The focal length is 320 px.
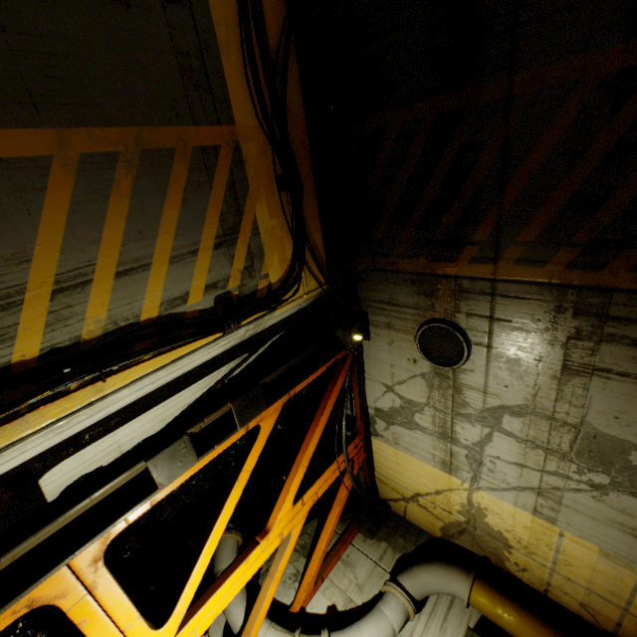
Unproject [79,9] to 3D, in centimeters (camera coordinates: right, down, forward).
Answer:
(-174, -224, 231)

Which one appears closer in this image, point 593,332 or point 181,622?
point 593,332

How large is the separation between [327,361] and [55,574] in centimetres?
381

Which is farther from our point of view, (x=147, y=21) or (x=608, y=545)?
(x=608, y=545)

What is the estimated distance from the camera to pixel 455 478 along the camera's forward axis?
19.0 ft

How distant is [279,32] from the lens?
3551 millimetres

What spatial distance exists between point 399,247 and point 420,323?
1.23 meters

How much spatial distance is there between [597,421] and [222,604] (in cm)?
551

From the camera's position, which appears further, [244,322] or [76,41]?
[244,322]

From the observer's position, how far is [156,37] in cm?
270

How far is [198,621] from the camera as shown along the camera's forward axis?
4.20 m

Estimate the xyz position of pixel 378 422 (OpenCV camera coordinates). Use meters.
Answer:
(1.25, 2.15, 6.59)

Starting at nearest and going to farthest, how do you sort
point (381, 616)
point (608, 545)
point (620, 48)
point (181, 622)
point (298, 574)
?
point (620, 48), point (181, 622), point (608, 545), point (381, 616), point (298, 574)

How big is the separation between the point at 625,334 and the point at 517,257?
1323 mm

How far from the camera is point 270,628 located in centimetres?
527

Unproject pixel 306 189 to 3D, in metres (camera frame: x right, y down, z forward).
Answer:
(-0.17, -1.72, 4.25)

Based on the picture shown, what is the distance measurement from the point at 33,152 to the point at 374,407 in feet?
19.9

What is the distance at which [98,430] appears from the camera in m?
3.37

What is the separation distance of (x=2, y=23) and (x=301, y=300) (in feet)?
11.6

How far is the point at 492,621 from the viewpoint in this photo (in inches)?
219

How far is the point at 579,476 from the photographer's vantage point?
4.27m

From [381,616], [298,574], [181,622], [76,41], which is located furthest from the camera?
[298,574]

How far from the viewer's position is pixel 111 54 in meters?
2.50
